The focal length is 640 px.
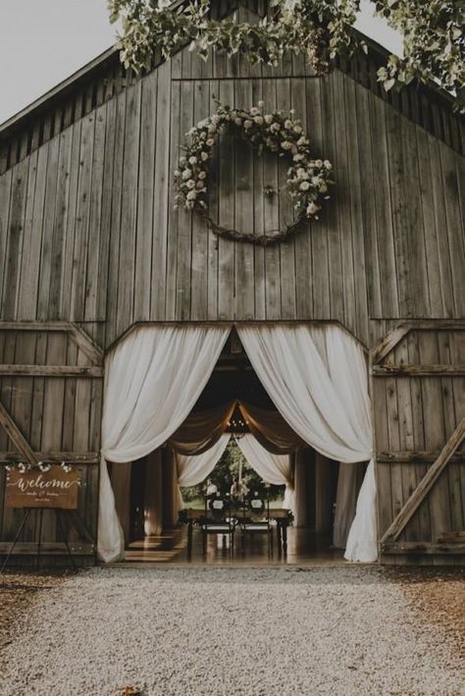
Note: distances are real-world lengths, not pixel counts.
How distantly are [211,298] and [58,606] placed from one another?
3.52m

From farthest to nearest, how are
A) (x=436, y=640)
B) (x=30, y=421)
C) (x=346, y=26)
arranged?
(x=30, y=421), (x=346, y=26), (x=436, y=640)

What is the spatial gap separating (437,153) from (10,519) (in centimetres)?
626

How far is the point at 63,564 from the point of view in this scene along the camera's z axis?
258 inches

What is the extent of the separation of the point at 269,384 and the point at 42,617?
3.39 meters

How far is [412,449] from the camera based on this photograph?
6.77 m

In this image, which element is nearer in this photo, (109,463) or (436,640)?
(436,640)

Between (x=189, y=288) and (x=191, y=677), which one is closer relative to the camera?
(x=191, y=677)

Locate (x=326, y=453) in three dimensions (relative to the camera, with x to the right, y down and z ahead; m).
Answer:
(1.01, 1.13, 6.88)

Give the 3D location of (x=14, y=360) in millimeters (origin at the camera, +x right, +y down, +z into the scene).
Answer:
(-2397, 140, 7000)

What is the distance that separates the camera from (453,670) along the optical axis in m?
3.49

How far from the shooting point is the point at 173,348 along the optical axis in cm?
709

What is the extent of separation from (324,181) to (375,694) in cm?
533

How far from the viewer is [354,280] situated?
7113mm

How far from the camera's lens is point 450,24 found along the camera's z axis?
201 inches

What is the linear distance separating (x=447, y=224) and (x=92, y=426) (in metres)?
4.57

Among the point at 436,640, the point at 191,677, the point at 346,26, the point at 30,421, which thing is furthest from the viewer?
the point at 30,421

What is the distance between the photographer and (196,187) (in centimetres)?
711

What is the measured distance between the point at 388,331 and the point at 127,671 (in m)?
4.67

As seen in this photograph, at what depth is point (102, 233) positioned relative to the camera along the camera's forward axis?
7254 millimetres

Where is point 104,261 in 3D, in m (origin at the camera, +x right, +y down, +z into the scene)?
(-1.44, -0.97, 7.19)

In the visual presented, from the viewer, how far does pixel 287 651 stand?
12.5ft
